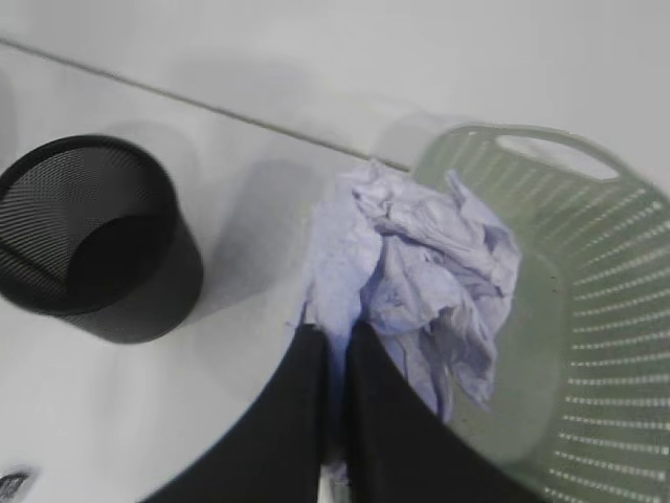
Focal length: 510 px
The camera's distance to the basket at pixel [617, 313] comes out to 28.8 centimeters.
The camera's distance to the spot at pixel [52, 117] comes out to 35.3 centimeters.
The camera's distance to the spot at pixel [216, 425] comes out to 29.6 centimeters.
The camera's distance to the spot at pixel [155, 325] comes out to 28.6 centimeters.
